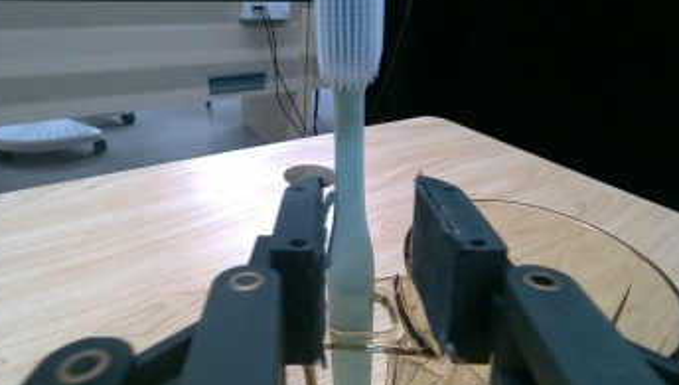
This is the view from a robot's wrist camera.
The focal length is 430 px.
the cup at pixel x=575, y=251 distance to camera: 0.147 m
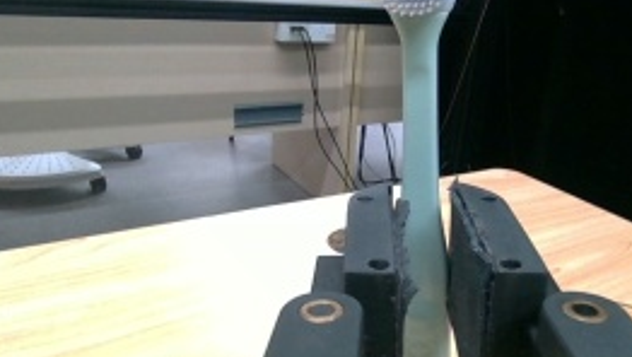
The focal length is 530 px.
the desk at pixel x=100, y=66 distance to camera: 1.371 m
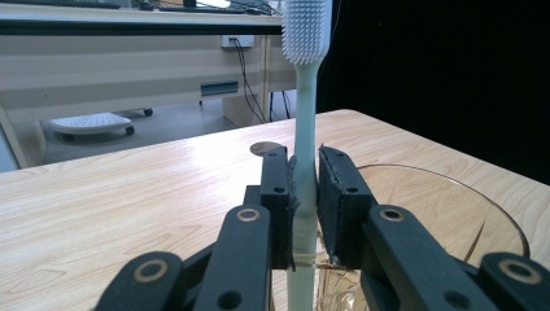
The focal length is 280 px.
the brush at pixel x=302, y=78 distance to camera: 0.097 m
